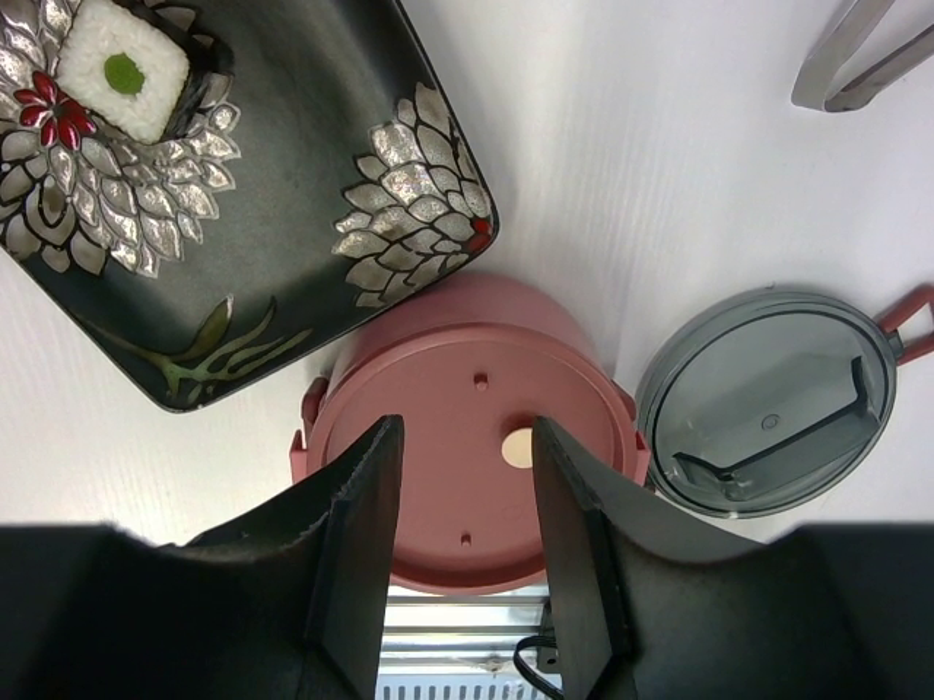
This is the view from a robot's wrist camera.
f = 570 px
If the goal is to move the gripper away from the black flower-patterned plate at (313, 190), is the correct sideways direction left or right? right
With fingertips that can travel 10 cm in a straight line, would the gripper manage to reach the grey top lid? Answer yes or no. no
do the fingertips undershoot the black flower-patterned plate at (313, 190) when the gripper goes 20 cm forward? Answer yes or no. no
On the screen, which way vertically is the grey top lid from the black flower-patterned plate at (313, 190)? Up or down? down
